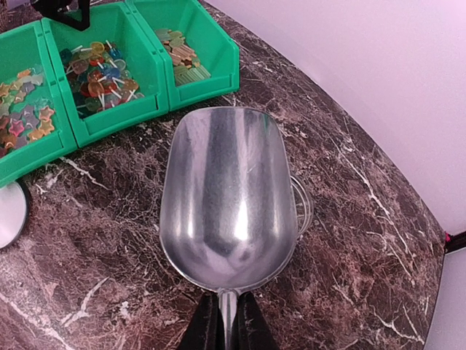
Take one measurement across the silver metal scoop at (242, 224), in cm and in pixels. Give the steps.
True span ≈ 5.8 cm
Opposite edges: (161, 238), (295, 216)
Apparent span = √((295 − 161)² + (238 − 216)²) = 136 px
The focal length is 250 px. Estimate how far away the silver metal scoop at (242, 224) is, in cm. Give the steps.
Depth = focal length × true span ÷ apparent span = 250 × 5.8 ÷ 136 = 10.7 cm
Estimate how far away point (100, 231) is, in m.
0.234
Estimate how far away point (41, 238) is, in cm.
20.6
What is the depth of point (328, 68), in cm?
49.2
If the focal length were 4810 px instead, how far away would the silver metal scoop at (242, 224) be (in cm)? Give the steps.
Depth = focal length × true span ÷ apparent span = 4810 × 5.8 ÷ 136 = 205.1 cm
